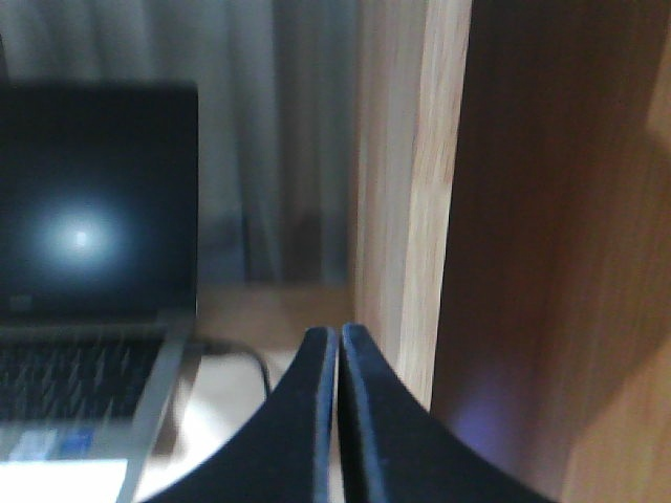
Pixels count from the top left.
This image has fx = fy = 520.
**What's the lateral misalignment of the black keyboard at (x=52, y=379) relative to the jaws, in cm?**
Left: 19.6cm.

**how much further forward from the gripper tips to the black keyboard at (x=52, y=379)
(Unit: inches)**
8.3in.

